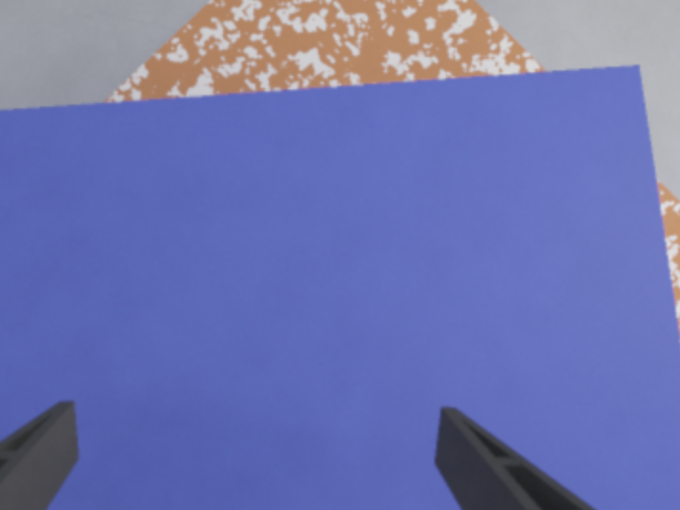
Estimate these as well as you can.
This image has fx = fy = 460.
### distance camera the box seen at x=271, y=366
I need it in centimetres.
about 12.3 centimetres

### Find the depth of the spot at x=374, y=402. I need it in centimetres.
about 12.8 centimetres

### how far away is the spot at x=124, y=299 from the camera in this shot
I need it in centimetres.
about 11.5 centimetres

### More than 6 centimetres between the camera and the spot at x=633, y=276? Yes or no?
yes

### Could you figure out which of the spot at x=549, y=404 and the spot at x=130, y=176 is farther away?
the spot at x=549, y=404

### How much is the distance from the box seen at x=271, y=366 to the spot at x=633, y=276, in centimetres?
about 11.1 centimetres

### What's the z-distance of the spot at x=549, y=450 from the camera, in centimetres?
about 13.9 centimetres

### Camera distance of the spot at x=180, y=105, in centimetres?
about 12.6 centimetres

